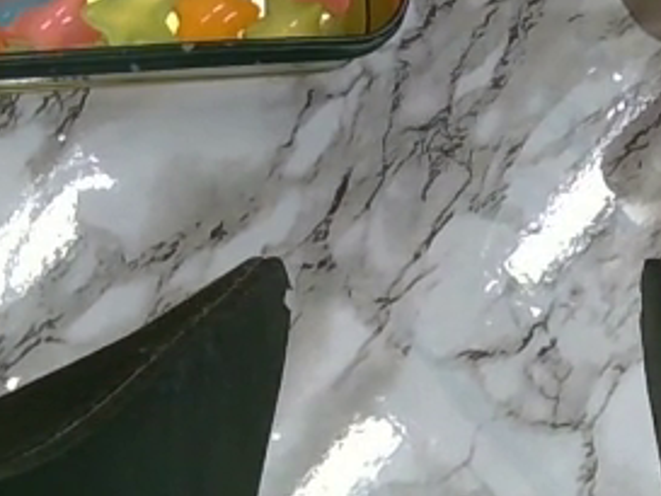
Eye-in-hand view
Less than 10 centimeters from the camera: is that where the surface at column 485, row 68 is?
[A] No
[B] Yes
[A]
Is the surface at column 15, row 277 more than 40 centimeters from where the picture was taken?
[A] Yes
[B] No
[B]
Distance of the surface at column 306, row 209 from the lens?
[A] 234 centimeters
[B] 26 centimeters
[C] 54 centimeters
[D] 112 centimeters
[B]
